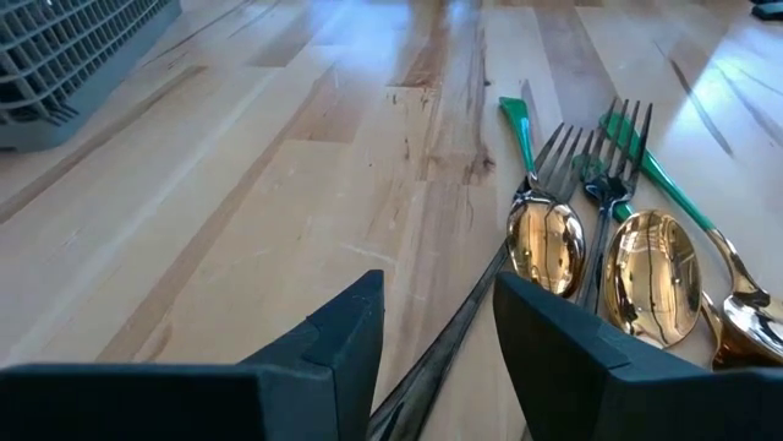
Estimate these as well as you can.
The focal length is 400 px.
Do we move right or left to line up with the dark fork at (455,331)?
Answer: right
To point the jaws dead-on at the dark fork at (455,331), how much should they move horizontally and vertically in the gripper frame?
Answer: right by 0.5 in and down by 1.4 in
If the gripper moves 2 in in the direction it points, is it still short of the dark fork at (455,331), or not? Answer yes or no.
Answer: no
